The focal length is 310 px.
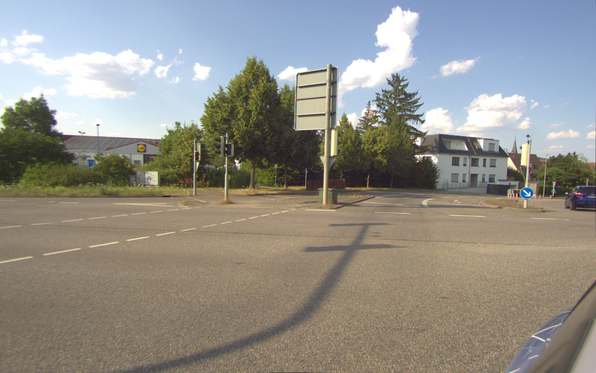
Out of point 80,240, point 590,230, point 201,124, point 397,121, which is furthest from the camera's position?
point 397,121

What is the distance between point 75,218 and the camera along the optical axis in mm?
9500

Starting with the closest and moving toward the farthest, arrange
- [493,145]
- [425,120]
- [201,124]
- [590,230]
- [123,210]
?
[590,230] → [123,210] → [201,124] → [425,120] → [493,145]

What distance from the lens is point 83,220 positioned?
898cm

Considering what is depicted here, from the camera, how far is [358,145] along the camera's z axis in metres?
36.0

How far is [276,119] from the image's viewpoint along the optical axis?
22.1 m

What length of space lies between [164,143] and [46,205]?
2794 centimetres

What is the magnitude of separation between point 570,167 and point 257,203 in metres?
85.9

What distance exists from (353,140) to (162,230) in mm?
29247

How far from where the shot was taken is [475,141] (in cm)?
5894

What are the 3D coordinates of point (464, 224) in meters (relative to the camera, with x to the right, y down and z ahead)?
(5.34, 1.27, 9.65)

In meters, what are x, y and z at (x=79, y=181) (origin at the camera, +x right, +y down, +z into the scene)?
(-14.68, -0.06, 21.08)

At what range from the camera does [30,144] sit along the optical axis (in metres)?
21.1

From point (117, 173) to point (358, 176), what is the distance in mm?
29629

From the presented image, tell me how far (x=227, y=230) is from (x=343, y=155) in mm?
26359

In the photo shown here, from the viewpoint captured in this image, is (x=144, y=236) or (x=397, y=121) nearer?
(x=144, y=236)

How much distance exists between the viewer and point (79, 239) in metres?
6.61

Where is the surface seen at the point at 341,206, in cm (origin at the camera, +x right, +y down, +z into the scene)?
(217, 104, 1397)

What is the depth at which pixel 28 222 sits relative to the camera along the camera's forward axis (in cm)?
857

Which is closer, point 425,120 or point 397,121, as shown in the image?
point 397,121

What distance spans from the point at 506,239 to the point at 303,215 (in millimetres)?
5975

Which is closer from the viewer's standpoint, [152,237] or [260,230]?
[152,237]

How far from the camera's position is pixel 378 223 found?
962 cm
